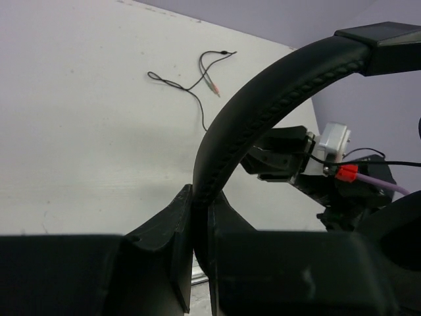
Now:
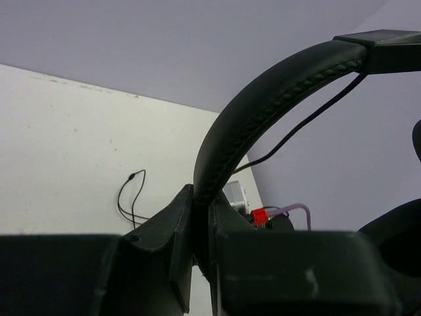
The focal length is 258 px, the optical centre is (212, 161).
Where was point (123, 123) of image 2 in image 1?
[187, 49]
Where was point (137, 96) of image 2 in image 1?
[200, 21]
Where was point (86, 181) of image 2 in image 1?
[153, 104]
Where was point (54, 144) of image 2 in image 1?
[124, 66]
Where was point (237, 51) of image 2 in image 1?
out of view
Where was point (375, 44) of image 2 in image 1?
on the gripper
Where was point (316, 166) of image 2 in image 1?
[392, 105]
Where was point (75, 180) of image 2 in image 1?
[143, 102]
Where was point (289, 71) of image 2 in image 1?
on the gripper
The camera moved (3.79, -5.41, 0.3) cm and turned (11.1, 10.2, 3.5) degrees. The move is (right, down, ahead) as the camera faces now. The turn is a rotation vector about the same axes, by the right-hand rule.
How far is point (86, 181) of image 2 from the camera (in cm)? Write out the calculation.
In image 1: (153, 104)
Lens distortion: small
Corrected for the turn = (153, 104) rotated by (-11.1, -10.2, -3.5) degrees = (102, 158)
Shift in y = 158 - 181 = -23 px
Pixels from centre = 158 - 161 = -3 px
Depth = (focal length * move down - pixels from centre * move ahead) / shift = (258 * (-5.41) - (-3) * 0.3) / (-23) = (-1395.78 - (-0.9)) / (-23) = -1394.88 / (-23) = 60.6 cm
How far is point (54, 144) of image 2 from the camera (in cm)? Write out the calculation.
In image 1: (124, 66)
Lens distortion: small
Corrected for the turn = (124, 66) rotated by (-11.1, -10.2, -3.5) degrees = (70, 121)
Shift in y = 121 - 144 = -23 px
Pixels from centre = 121 - 161 = -40 px
Depth = (focal length * move down - pixels from centre * move ahead) / shift = (258 * (-5.41) - (-40) * 0.3) / (-23) = (-1395.78 - (-12)) / (-23) = -1383.78 / (-23) = 60.2 cm
